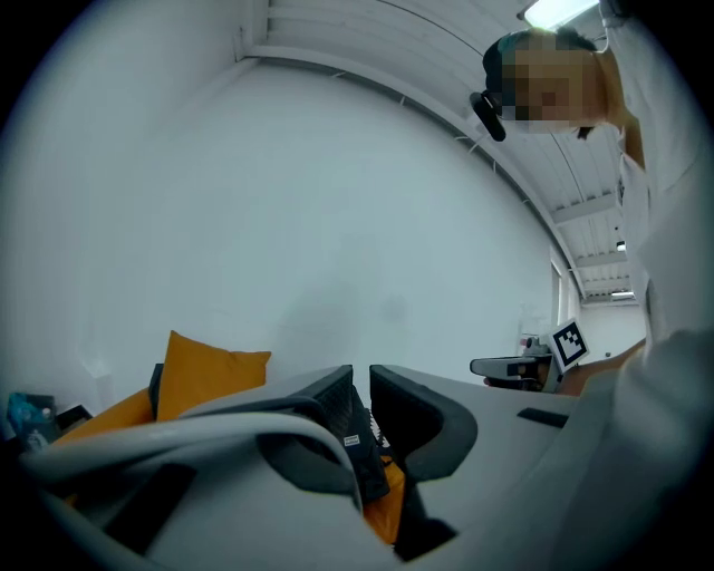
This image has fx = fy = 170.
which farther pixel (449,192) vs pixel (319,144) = pixel (449,192)
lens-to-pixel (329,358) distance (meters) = 0.638
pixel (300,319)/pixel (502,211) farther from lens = pixel (502,211)
